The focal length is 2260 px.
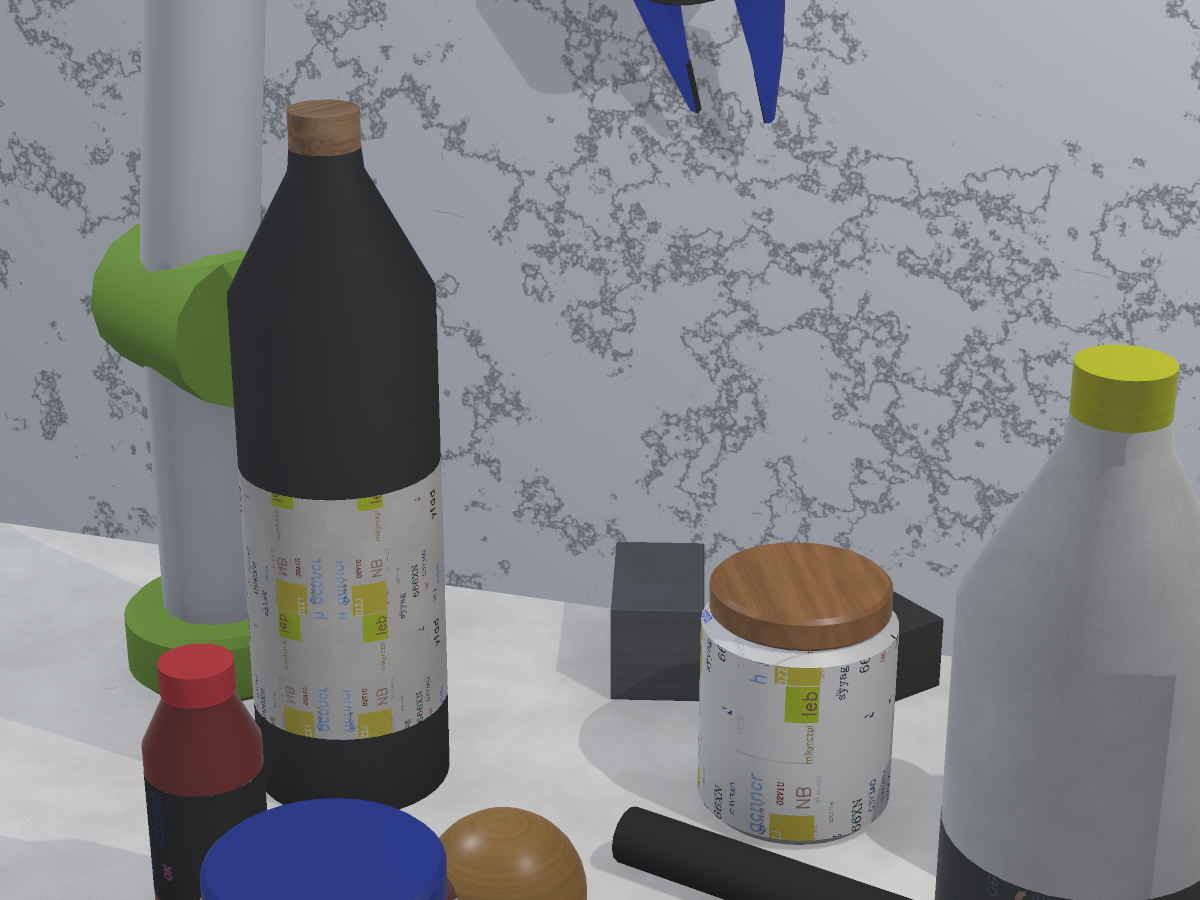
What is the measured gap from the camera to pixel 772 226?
131.1cm

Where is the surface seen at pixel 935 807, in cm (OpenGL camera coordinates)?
(15.1, -16.0, -101.3)

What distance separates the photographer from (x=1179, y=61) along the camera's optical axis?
1208 mm

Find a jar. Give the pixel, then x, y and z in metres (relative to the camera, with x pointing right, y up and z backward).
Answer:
(797, 692), at (0.083, -0.102, -0.949)

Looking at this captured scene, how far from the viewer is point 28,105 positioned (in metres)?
1.428

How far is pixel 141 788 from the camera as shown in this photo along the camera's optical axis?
1.028m

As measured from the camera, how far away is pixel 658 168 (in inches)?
51.91

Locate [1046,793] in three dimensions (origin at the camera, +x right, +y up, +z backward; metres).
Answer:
(0.132, -0.101, -0.667)

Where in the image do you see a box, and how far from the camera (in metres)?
[656, 621], 1.085 metres

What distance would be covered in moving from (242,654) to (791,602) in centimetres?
28.8

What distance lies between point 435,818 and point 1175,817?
0.419 meters

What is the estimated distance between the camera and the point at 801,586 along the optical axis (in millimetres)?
970

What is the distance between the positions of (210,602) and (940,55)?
1.637 ft

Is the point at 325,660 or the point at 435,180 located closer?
the point at 325,660

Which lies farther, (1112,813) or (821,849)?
(821,849)

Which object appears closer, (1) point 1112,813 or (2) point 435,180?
(1) point 1112,813

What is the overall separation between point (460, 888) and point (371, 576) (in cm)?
15.6

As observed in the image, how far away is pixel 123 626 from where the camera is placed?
46.23 inches

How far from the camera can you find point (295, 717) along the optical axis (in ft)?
3.249
